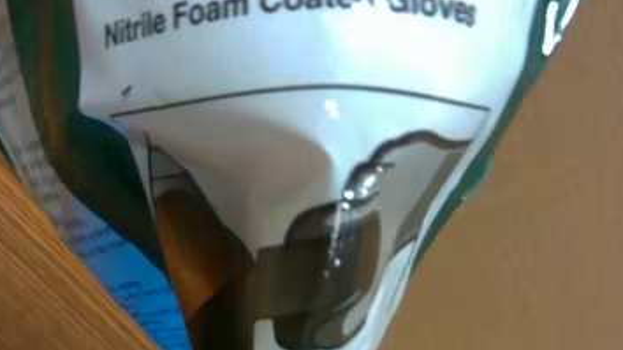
Find which of the point at (537,291) and the point at (590,32) lies farther from the camera.
(1) the point at (590,32)
(2) the point at (537,291)
(2) the point at (537,291)
Estimate the camera's range to the point at (483,215).
(1) 4.8 inches
(2) 9.2 inches
(2) 9.2 inches
What's the spatial distance between the point at (518,226) and the point at (513,203), in inches?
0.4 inches
depth of the point at (518,226)
(1) 9.2 inches
(2) 16.8 inches
(1) 9.2 inches
What's the depth of the point at (18,317) in this frame?
(1) 5.2 inches
(2) 3.1 inches
(3) 14.6 inches
(4) 8.7 inches
(4) 8.7 inches
Please tell me the depth of the point at (513,203) as seen from the camera.
(1) 13.7 inches
(2) 6.0 inches
(3) 9.0 inches
(3) 9.0 inches
Check: the point at (30,254) nearer than 20 inches to camera?
(1) No
(2) Yes
(2) Yes
